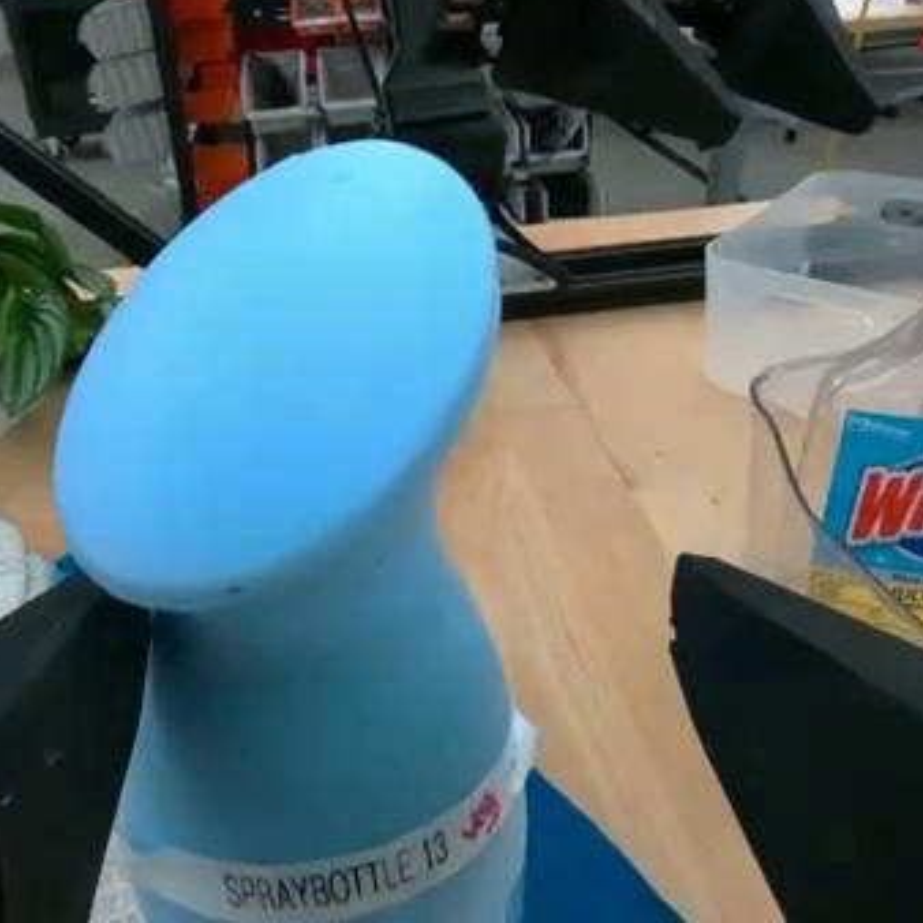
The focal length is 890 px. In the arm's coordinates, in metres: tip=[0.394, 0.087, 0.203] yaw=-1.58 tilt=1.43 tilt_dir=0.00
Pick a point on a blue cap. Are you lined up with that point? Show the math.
Blue cap: pixel (285, 460)
Where the gripper would land if it went straight down: (419, 585)
Error right in the picture ≈ -0.012 m
Error up in the picture ≈ -0.015 m (measured in the arm's xy plane; from this camera angle, the point appears above the landing spot)
Picture right, in the arm's axes = (cos(yaw), sin(yaw)) = (cos(-1.58), sin(-1.58)) = (-0.009, -1.000)
Picture up, in the arm's axes = (-sin(yaw), cos(yaw)) = (1.000, -0.009)
Move = error right × picture right + error up × picture up = -0.012 × (-0.009, -1.000) + (-0.015) × (1.000, -0.009) = (-0.015, 0.012) m
Target = tip + move = (0.394, 0.087) + (-0.015, 0.012) = (0.379, 0.099) m
Length of the move = √((-0.015)² + 0.012²) = 0.019 m
Lined up (within 0.02 m)? 0.019 < 0.02, so yes
